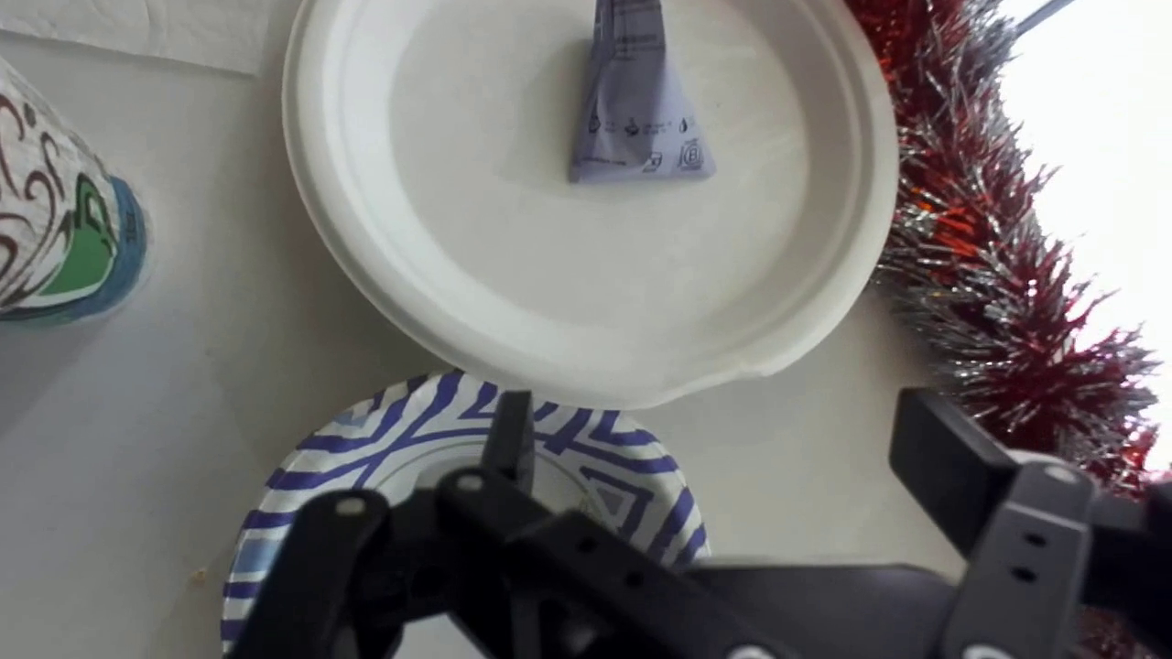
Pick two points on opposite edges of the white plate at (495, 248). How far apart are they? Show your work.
True size ≈ 20.4 cm
Opposite edges: (306, 205), (894, 205)
Size in pixels = 894 - 306 = 588 px
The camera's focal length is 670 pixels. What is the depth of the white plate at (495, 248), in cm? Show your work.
Depth = focal length × true size / size in pixels = 670 × 20.4 / 588 = 23.2 cm
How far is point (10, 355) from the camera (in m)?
0.221
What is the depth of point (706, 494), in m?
0.259
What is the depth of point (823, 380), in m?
0.272
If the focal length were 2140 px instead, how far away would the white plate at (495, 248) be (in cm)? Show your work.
Depth = focal length × true size / size in pixels = 2140 × 20.4 / 588 = 74.2 cm
